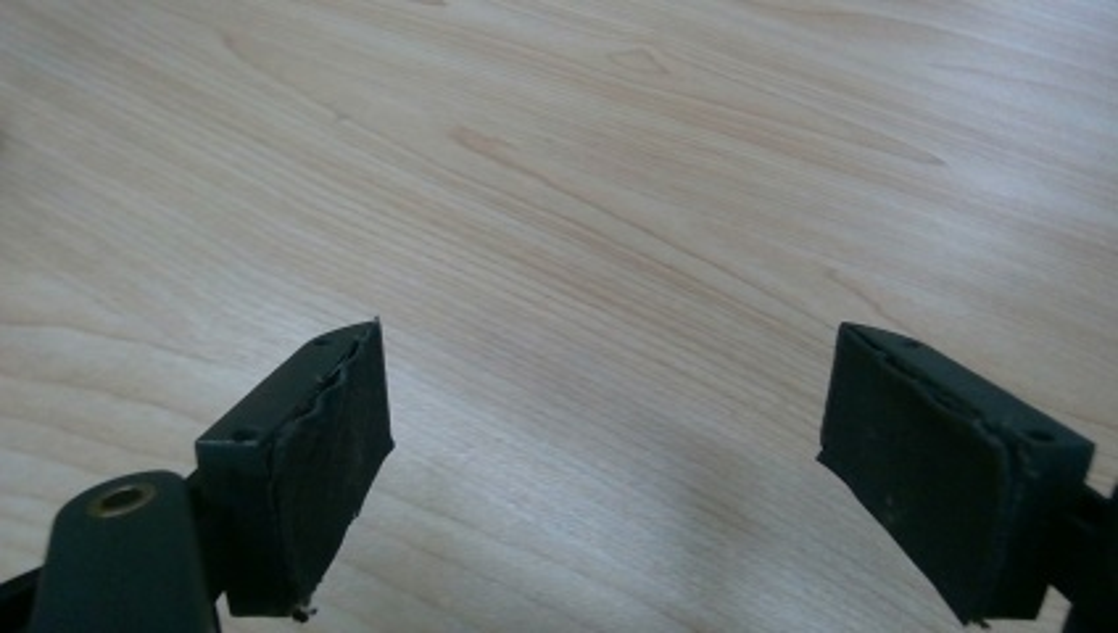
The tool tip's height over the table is 2.9 centimeters.
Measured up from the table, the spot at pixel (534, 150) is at 0.0 centimeters.
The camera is 13.1 centimeters above the table.
